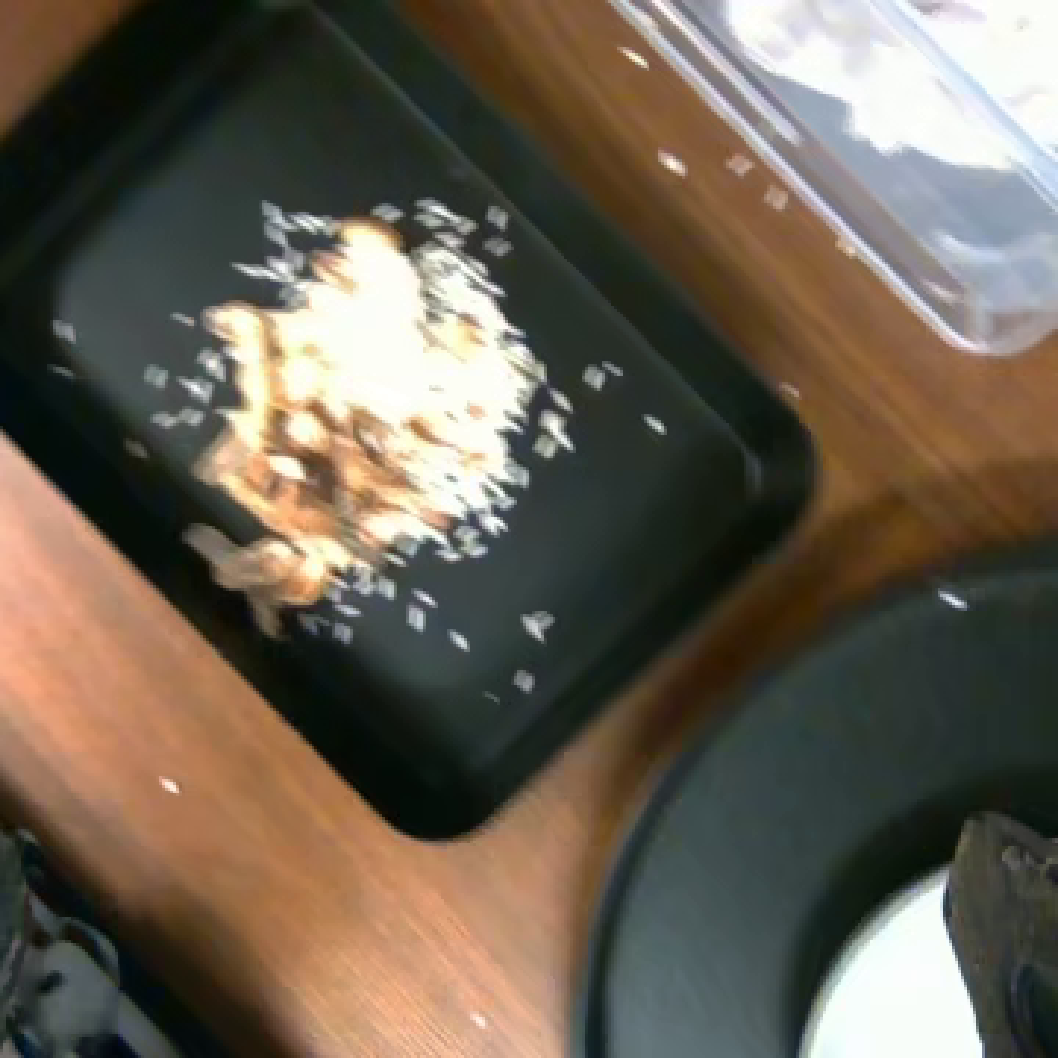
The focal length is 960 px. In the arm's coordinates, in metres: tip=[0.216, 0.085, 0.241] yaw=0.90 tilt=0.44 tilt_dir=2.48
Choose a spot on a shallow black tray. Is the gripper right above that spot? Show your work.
Shallow black tray: pixel (242, 104)
Where the gripper would land: (495, 613)
Gap right in the picture ≈ -0.093 m
Gap up in the picture ≈ 0.184 m
Picture right, in the arm's axes = (cos(yaw), sin(yaw)) = (cos(0.90), sin(0.90)) = (0.622, 0.783)
Picture up, in the arm's axes = (-sin(yaw), cos(yaw)) = (-0.783, 0.622)
Move = gap right × picture right + gap up × picture up = -0.093 × (0.622, 0.783) + 0.184 × (-0.783, 0.622) = (-0.202, 0.042) m
Target = tip + move = (0.216, 0.085) + (-0.202, 0.042) = (0.014, 0.127) m
Distance to move = √((-0.202)² + 0.042²) = 0.206 m
Lined up (within 0.02 m)? 0.206 ≥ 0.02, so no
